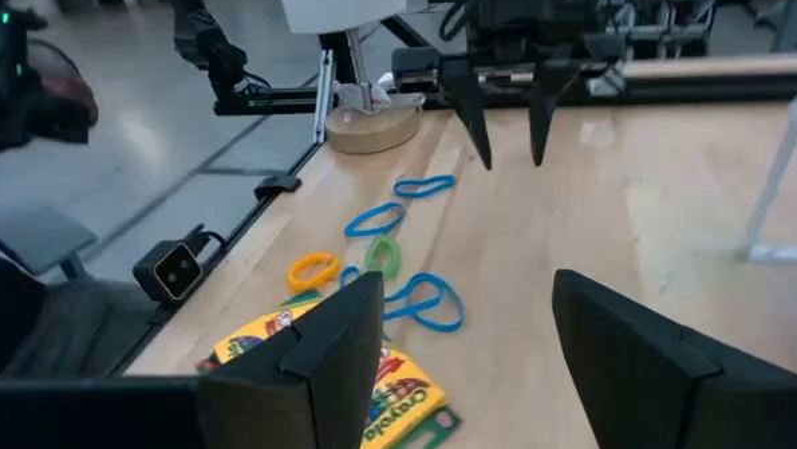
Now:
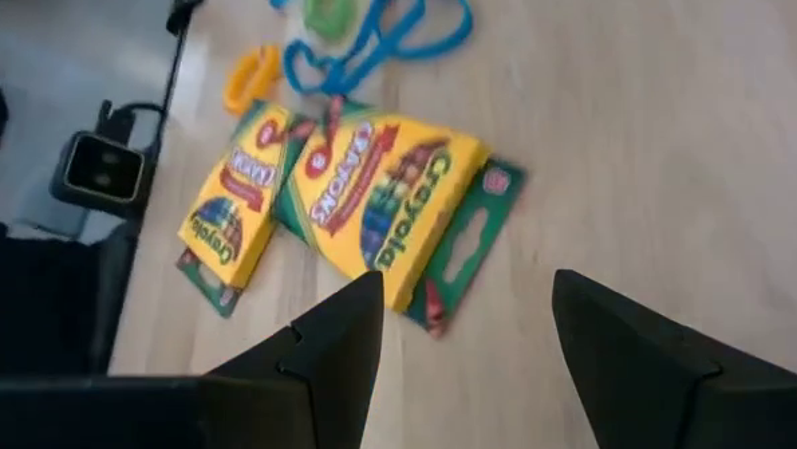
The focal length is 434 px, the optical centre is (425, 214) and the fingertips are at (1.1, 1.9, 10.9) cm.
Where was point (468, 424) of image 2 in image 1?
out of view
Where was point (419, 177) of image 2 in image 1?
[405, 397]
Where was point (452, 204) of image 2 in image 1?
[416, 421]
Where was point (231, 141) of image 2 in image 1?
[283, 305]
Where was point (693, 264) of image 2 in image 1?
out of view
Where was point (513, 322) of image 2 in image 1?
out of view
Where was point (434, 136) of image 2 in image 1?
[422, 379]
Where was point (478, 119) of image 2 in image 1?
[446, 380]
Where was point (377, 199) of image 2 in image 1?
[375, 397]
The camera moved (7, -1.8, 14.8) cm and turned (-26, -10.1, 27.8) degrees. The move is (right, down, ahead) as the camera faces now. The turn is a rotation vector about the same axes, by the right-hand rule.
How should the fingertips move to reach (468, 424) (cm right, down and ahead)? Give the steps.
Same point in image 1: out of view, so can't triangulate
Depth ≈ 14.3 cm
Right of the camera = (x - centre x) × depth / focal length = (468 - 425) × 14.3 / 434 = 1.4 cm
Down from the camera = (y - centre y) × depth / focal length = (424 - 214) × 14.3 / 434 = 6.9 cm
From the fingertips = (right, down, depth) - fingertips = (1.4, 6.9, 14.3) - (1.1, 1.9, 10.9) = (0.3, 5.0, 3.4) cm
Between the fingers? no
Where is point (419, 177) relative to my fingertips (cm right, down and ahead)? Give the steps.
Same point in image 1: (405, 397)
Lens distortion: small
Without the rotation = (405, 397) rotated by (26, 10.1, -27.8) degrees = (516, 169)
Shift in x = 516 - 419 = 97 px
Pixels from centre = 516 - 425 = 91 px
Depth = (focal length × move right - pixels from centre × move ahead) / shift = (434 × 7 - 91 × 14.8) / 97 = (3038 - 1346.8) / 97 = 1691.2 / 97 = 17.4 cm
Right of the camera = (x - centre x) × depth / focal length = (419 - 425) × 17.4 / 434 = -0.2 cm
Down from the camera = (y - centre y) × depth / focal length = (177 - 214) × 17.4 / 434 = -1.5 cm
From the fingertips = (right, down, depth) - fingertips = (-0.2, -1.5, 17.4) - (1.1, 1.9, 10.9) = (-1.3, -3.4, 6.5) cm
Between the fingers? no
